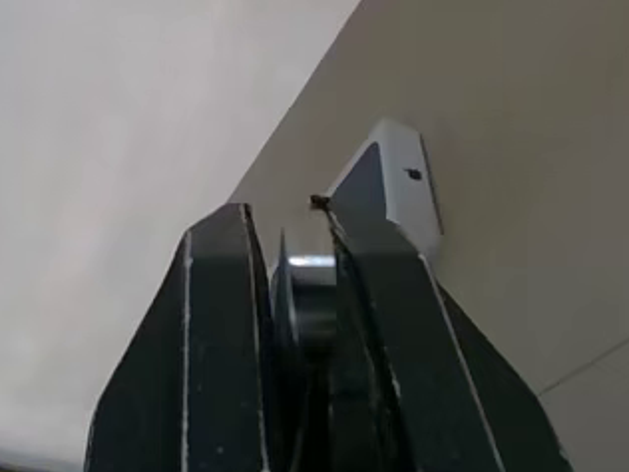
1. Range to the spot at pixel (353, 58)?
approx. 26.0 inches
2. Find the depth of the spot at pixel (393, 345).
approx. 2.7 inches
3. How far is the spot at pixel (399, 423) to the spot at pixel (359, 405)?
approx. 0.2 inches
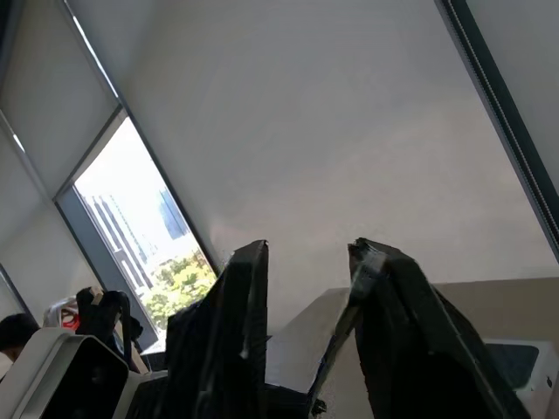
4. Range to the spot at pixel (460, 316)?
approx. 2.6 inches
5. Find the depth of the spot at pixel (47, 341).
approx. 5.5 inches
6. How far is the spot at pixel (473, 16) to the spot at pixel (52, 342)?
approx. 31.3 inches
